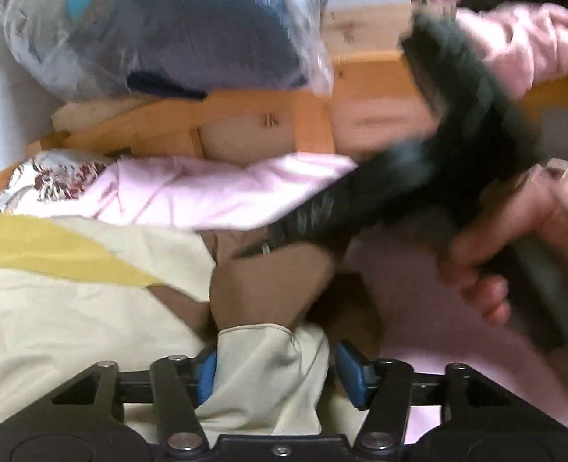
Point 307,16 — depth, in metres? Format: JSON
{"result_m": 0.272}

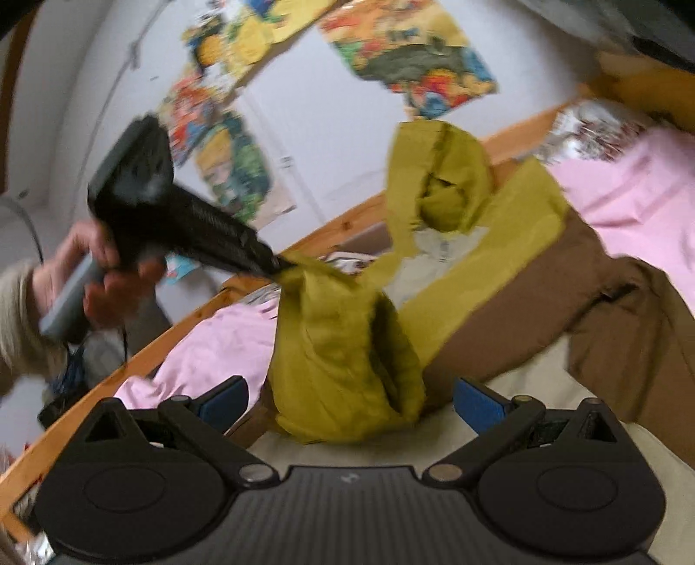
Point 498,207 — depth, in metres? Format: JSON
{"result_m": 0.414}

